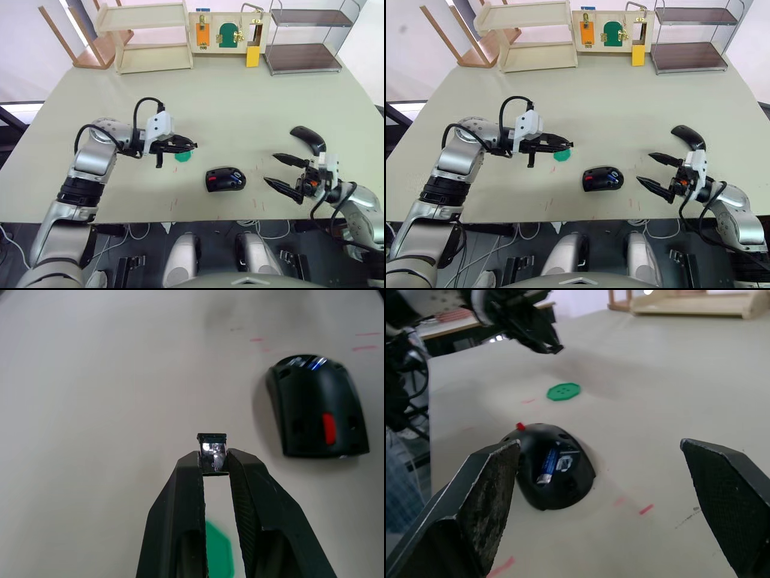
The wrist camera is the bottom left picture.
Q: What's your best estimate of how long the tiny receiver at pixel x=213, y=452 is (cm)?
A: 1.8 centimetres
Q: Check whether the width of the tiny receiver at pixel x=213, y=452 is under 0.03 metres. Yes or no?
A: yes
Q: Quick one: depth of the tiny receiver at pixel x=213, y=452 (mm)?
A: 101 millimetres
